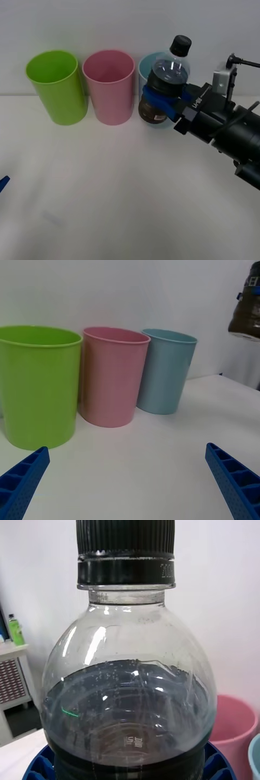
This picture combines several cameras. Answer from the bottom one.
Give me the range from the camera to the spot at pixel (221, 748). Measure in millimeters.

289 mm.

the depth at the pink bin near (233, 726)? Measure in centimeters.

40.7 cm.

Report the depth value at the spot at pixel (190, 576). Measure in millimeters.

425 mm.

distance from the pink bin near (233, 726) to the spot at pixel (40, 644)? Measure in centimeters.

151.2 cm.

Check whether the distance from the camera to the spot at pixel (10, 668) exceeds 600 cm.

Nope.

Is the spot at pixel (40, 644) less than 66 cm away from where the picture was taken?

Nope.

